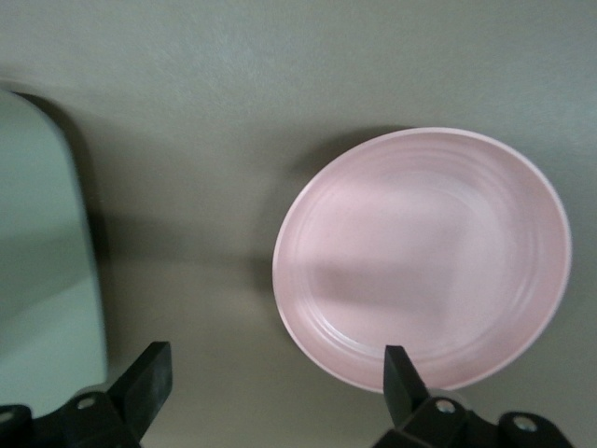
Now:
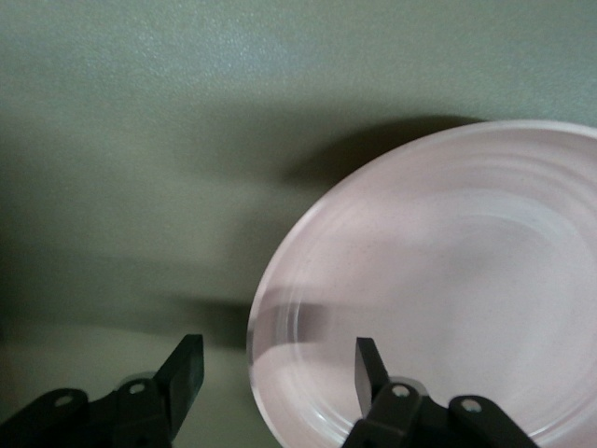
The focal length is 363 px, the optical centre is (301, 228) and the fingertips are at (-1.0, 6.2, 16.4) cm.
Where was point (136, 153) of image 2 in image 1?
[204, 152]
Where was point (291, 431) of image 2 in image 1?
[315, 350]
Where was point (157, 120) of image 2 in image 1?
[217, 132]
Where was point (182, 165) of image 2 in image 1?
[232, 159]
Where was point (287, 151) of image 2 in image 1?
[296, 149]
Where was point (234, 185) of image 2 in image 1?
[263, 171]
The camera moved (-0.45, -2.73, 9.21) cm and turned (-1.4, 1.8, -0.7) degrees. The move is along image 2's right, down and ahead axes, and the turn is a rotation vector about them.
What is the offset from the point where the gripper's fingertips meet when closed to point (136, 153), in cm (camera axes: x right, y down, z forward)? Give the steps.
Match in image 1: (204, 152)
Lens distortion: small
With the camera's turn undone = (204, 152) rotated by (1.4, -1.8, 0.7) degrees = (192, 141)
Disparity in x = 192 − 136 = 56 px
Pixels from centre = 192 − 301 = -109 px
Depth = (focal length × move right − pixels from centre × move ahead) ÷ disparity = (363 × (-0.45) − (-109) × 9.21) ÷ 56 = (-163.35 − (-1003.89)) ÷ 56 = 840.54 ÷ 56 = 15.0 cm
Right of the camera = (x − centre x) × depth ÷ focal length = (136 − 301) × 15.0 ÷ 363 = -6.8 cm
Down from the camera = (y − centre y) × depth ÷ focal length = (153 − 228) × 15.0 ÷ 363 = -3.1 cm
Offset = (right, down, depth) − fingertips = (-6.8, -3.1, 15.0) − (-1.0, 6.2, 16.4) = (-5.8, -9.3, -1.4) cm
Would closing now pinch that exact spot? no
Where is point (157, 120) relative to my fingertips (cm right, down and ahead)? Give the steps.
Match in image 1: (217, 132)
Lens distortion: small
With the camera's turn undone = (217, 132) rotated by (1.4, -1.8, 0.7) degrees = (206, 121)
Disparity in x = 206 − 157 = 49 px
Pixels from centre = 206 − 301 = -95 px
Depth = (focal length × move right − pixels from centre × move ahead) ÷ disparity = (363 × (-0.45) − (-95) × 9.21) ÷ 49 = (-163.35 − (-874.95)) ÷ 49 = 711.6 ÷ 49 = 14.5 cm
Right of the camera = (x − centre x) × depth ÷ focal length = (157 − 301) × 14.5 ÷ 363 = -5.8 cm
Down from the camera = (y − centre y) × depth ÷ focal length = (120 − 228) × 14.5 ÷ 363 = -4.3 cm
Offset = (right, down, depth) − fingertips = (-5.8, -4.3, 14.5) − (-1.0, 6.2, 16.4) = (-4.8, -10.5, -1.9) cm
Would closing now pinch that exact spot? no
